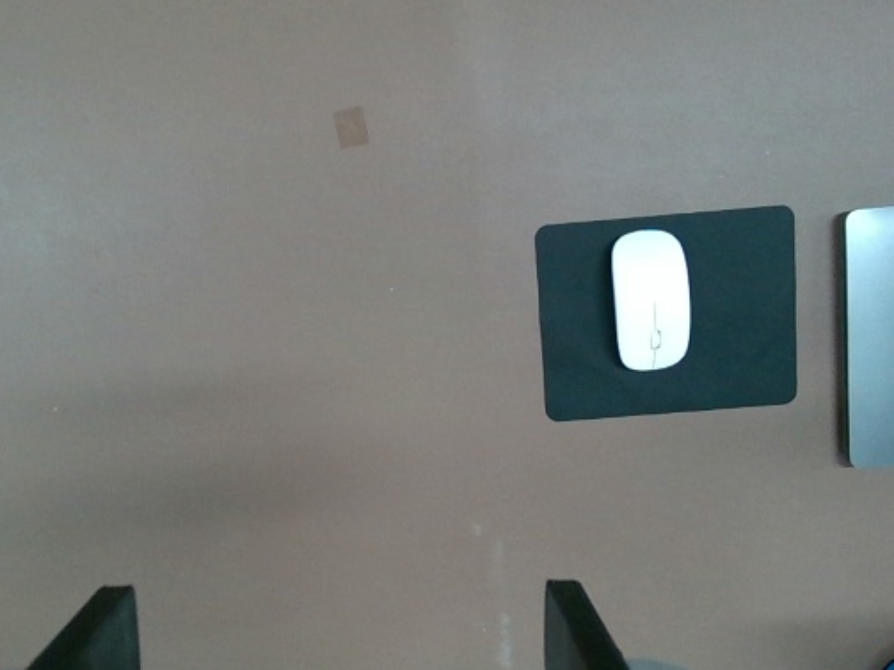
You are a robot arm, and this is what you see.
Q: Any idea how wide the white mouse is?
A: Around 2.3 in
Q: How far back from the lens is the white mouse?
A: Around 21.7 in
Q: Actual length of the white mouse, please.
A: Around 4.4 in
